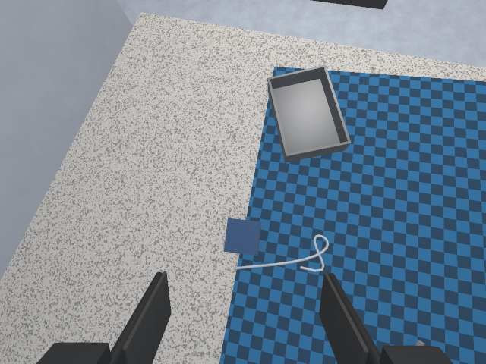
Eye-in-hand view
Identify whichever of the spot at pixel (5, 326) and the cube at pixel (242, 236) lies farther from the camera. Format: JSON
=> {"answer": "spot at pixel (5, 326)"}
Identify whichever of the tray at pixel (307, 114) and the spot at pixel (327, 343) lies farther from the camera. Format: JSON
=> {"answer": "tray at pixel (307, 114)"}
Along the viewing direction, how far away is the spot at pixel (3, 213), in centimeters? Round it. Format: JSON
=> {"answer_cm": 40}
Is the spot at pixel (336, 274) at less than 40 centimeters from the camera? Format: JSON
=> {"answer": true}
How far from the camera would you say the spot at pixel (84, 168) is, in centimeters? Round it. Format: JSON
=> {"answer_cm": 40}
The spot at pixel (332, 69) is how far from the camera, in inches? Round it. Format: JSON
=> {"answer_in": 15}
